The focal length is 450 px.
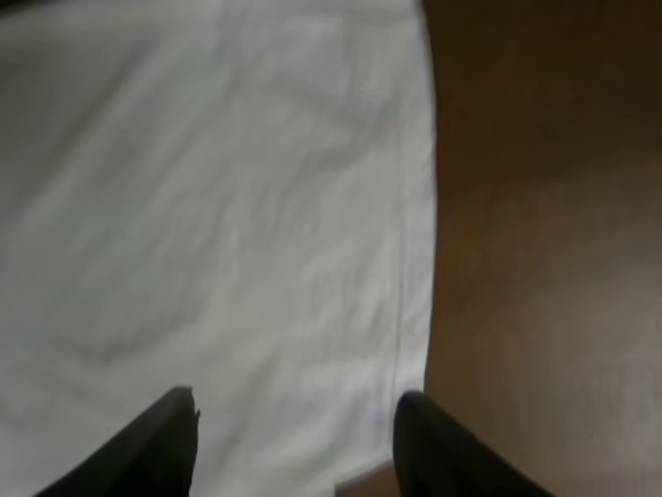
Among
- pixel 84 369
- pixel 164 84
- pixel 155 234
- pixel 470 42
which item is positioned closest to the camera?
pixel 470 42

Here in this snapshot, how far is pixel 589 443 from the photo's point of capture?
0.292 meters

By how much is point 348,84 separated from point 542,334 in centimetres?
19.1

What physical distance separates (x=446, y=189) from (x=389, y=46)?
90mm

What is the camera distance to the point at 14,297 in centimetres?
33.3

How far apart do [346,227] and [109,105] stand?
0.181 metres

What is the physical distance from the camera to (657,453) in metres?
0.287

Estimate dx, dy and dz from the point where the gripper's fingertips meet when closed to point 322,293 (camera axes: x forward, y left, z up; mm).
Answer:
(202, -2, 5)

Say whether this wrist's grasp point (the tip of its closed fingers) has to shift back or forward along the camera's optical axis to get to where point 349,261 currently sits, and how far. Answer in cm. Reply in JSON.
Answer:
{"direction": "forward", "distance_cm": 19.5}

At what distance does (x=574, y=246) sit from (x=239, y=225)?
204 millimetres

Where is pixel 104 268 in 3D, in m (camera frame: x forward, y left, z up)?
(0.316, 0.167, -0.015)

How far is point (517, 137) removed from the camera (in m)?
0.262

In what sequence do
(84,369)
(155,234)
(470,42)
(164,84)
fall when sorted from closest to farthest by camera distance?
1. (470,42)
2. (164,84)
3. (155,234)
4. (84,369)

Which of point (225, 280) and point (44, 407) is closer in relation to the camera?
point (225, 280)

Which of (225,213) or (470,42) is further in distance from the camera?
(225,213)

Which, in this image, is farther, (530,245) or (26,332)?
(26,332)

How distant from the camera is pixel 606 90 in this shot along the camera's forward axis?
25.1 centimetres

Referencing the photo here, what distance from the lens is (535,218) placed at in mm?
269

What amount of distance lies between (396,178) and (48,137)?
24.5cm

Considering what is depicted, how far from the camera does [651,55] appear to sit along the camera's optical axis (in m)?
0.246

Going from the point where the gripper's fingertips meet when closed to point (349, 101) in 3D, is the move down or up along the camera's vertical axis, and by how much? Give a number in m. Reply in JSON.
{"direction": "up", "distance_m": 0.123}

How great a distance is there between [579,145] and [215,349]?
0.860 ft

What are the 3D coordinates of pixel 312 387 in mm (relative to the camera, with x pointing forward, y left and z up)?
(311, 14, -96)

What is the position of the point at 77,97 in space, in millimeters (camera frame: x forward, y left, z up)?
(293, 175, 104)

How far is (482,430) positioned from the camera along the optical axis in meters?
0.300

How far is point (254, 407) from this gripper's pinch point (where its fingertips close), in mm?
245

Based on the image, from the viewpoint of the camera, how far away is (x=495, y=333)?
286 mm
